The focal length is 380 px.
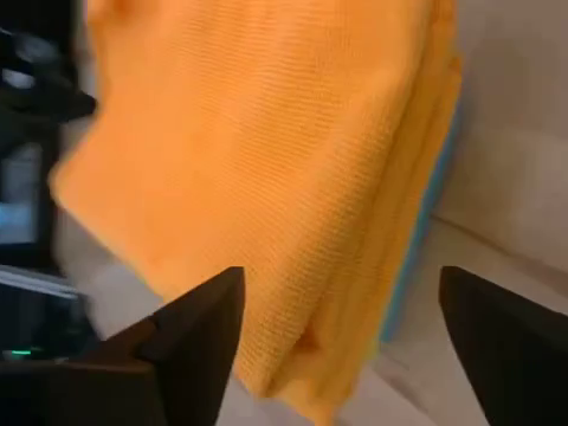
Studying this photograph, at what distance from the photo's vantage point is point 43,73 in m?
0.327

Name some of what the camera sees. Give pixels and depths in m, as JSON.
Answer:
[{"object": "orange top towel", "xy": [268, 178], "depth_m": 0.144}]

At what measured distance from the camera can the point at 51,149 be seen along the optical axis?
23.97 inches

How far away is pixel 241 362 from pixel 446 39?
0.398 ft

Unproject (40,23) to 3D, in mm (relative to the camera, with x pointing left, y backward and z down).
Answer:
(316, -523, -248)

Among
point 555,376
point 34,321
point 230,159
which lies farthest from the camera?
point 34,321

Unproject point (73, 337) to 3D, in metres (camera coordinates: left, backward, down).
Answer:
(0.313, -0.594, 0.187)

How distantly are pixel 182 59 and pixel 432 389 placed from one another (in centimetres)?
19.5

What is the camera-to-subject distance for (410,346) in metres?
0.184

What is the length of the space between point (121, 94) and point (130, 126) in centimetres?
2.2

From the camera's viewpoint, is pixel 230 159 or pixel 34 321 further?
pixel 34 321

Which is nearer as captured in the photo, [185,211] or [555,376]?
[555,376]

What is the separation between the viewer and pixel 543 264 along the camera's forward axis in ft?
0.461

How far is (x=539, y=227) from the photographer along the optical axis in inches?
5.57

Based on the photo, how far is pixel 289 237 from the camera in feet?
0.418

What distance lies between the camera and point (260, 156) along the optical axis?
14.8 centimetres

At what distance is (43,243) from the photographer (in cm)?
64.8

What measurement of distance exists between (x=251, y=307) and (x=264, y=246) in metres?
0.021
